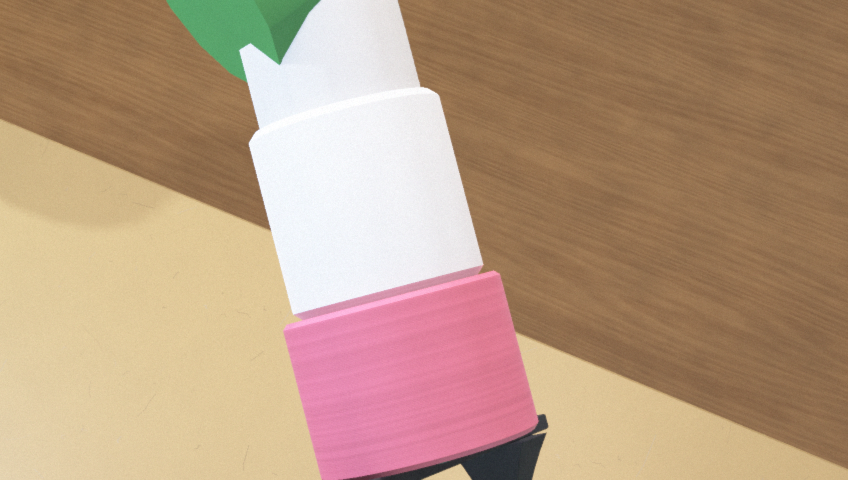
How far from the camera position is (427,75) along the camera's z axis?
1837mm

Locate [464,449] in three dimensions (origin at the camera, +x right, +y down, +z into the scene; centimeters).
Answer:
(1.4, 7.2, 56.1)

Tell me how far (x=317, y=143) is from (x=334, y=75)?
0.084 ft

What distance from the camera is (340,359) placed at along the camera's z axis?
0.566 metres

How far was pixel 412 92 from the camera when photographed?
58.1 cm

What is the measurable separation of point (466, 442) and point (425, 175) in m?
0.095

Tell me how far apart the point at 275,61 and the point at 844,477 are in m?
0.539

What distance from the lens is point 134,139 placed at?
1.786 m

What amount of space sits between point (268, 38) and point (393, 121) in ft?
0.173

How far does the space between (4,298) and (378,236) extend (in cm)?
51.0

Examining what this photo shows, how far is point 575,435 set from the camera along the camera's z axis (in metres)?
0.980

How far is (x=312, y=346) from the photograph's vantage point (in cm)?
57.3

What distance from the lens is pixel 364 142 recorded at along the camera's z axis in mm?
568

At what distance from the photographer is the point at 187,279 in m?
1.022

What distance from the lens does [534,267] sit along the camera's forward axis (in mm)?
1726

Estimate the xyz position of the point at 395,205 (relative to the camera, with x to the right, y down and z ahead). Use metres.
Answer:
(-0.010, -0.012, 0.568)

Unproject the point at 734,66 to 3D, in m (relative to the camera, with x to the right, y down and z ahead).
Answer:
(0.356, -0.199, 1.856)

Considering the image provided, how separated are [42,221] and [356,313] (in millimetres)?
526
